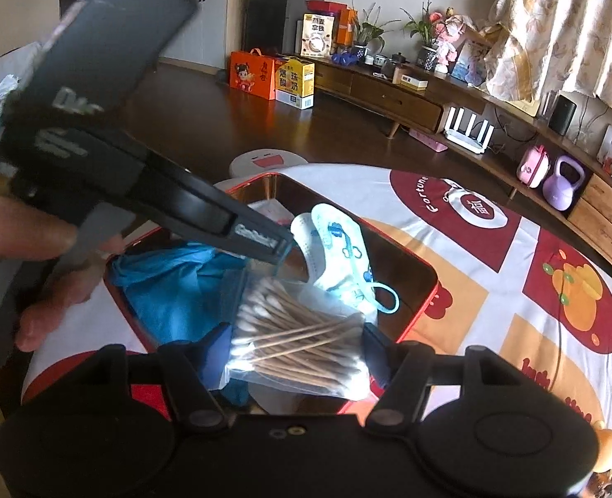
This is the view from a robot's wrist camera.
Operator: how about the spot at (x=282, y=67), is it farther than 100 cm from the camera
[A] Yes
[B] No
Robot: [A]
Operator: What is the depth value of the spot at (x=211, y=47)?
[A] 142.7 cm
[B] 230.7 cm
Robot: [B]
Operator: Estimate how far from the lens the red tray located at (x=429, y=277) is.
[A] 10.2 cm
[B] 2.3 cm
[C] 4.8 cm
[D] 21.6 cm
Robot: [D]
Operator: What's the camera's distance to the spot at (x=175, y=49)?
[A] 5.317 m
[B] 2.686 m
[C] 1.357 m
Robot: [B]
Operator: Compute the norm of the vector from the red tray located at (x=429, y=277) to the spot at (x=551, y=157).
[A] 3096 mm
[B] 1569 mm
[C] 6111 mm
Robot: [B]
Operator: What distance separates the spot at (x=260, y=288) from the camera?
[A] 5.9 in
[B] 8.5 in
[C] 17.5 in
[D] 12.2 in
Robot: [A]
